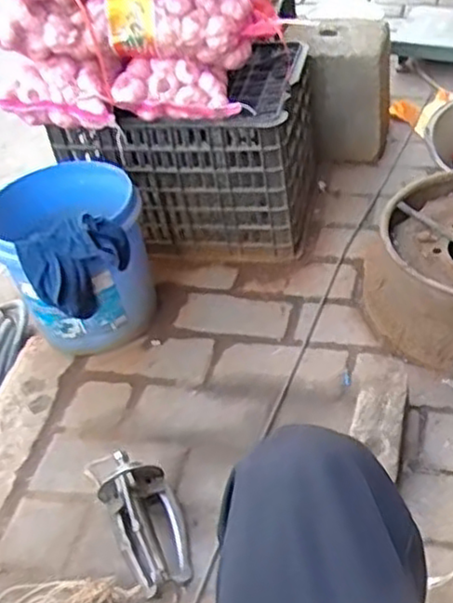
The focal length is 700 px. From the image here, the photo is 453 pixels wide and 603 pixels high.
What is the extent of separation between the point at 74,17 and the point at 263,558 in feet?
3.64

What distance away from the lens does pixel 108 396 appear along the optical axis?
131.3cm

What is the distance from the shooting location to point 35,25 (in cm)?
131.4

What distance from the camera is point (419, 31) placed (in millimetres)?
2146

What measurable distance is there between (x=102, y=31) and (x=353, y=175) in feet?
2.32

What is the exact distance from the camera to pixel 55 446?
4.088 feet

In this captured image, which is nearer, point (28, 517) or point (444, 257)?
point (28, 517)

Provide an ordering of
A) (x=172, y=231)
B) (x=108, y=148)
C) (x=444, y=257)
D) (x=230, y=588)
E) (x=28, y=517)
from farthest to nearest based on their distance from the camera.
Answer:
(x=172, y=231)
(x=108, y=148)
(x=444, y=257)
(x=28, y=517)
(x=230, y=588)

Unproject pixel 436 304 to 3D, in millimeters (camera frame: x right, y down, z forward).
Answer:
(366, 5, 1184)

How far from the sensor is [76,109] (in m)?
1.34

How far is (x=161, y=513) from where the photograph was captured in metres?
1.08

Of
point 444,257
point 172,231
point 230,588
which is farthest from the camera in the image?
point 172,231

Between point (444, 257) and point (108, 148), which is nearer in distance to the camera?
point (444, 257)

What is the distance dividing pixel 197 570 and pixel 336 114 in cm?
113.7

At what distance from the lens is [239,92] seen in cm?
150.6

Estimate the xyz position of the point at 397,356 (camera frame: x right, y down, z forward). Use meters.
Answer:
(0.318, 0.102, 1.267)

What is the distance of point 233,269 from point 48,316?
16.14 inches

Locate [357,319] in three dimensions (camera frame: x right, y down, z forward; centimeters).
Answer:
(25.7, 3.5, 134.7)

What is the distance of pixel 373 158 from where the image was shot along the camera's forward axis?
178.6cm

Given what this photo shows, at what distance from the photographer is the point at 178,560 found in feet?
3.39

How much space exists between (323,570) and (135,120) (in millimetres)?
1084

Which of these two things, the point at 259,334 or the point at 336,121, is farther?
the point at 336,121

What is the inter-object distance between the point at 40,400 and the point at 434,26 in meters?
1.68
